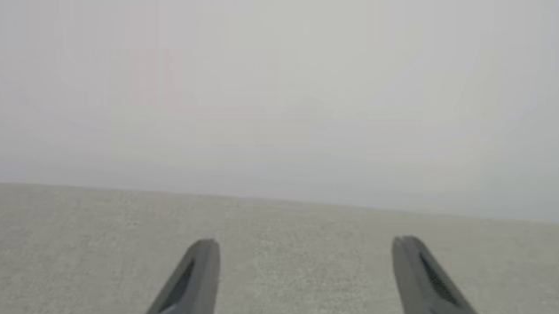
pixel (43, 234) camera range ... 12.0 inches
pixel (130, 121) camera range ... 19.6 inches
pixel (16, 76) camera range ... 18.3 inches
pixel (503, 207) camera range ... 24.4 inches
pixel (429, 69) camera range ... 19.9 inches
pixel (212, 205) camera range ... 14.1 inches
